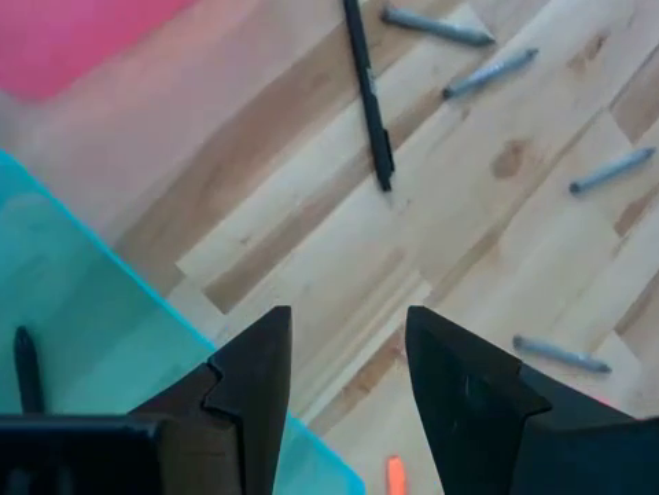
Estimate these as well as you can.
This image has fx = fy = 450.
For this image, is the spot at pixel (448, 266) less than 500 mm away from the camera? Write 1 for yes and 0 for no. 1
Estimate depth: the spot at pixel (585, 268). 350 mm
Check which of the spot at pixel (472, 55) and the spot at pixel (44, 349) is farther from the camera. The spot at pixel (472, 55)
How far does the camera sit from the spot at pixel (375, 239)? 303 mm
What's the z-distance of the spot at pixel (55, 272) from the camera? 247 mm
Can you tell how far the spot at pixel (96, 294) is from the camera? 252 mm
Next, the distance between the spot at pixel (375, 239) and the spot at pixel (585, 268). 176 mm
